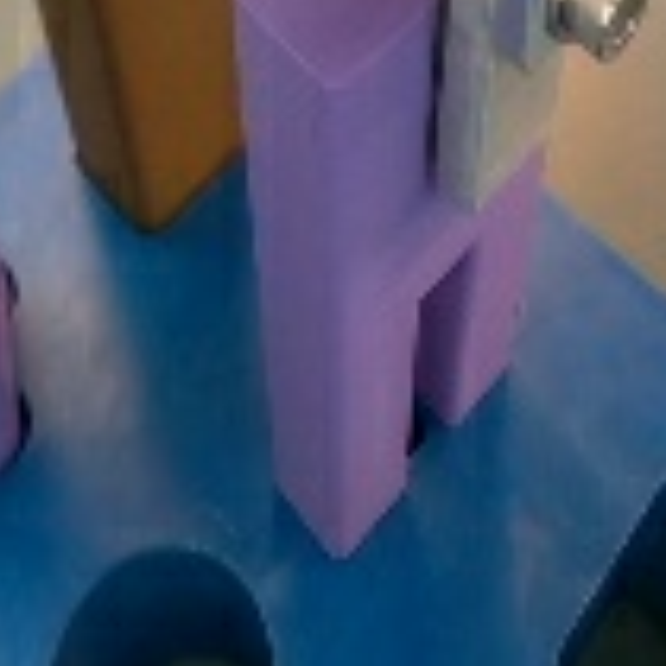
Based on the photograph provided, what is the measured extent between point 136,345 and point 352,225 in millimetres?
89

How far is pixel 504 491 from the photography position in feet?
0.670

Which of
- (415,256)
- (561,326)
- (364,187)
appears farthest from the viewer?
(561,326)

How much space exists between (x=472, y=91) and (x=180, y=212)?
11.5cm

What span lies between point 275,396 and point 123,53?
60 millimetres

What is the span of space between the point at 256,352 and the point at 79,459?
41 mm

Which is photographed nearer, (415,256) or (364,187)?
(364,187)

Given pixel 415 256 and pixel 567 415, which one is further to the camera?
pixel 567 415

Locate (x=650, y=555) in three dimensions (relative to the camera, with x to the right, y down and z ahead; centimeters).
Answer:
(7.3, 3.8, 22.7)

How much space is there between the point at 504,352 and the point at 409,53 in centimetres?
8.8

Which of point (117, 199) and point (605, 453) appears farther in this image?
point (117, 199)

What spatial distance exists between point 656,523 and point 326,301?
0.097m

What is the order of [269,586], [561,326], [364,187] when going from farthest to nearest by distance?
[561,326] > [269,586] > [364,187]

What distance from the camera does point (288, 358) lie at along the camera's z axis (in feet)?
0.593

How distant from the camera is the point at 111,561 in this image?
0.200 m

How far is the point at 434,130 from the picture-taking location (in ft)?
0.486

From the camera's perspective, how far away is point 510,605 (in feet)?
0.638

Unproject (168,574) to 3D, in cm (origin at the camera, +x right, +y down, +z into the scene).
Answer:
(-3.4, 3.7, 20.8)

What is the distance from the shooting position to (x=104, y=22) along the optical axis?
193mm

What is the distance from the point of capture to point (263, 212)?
159 millimetres

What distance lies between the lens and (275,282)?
0.169 meters

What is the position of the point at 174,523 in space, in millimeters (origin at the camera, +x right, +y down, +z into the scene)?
(-32, 29, 203)

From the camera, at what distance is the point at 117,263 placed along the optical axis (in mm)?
231
